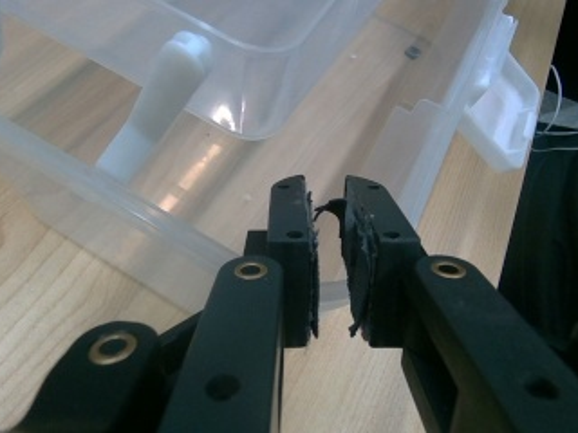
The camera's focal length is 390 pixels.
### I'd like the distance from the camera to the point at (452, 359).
Approximately 6.0 centimeters.

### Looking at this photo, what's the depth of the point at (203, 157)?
Approximately 24.4 centimeters.

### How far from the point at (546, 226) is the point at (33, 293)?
Estimated: 32.0 centimeters.

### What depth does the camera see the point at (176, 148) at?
Maybe 24.4 centimeters.

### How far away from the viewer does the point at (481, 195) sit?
It's 26.8 centimeters away.

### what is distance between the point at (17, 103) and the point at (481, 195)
30.9 centimeters

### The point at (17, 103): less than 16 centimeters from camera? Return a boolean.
false

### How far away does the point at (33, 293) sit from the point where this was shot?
I'd say 19.1 centimeters.

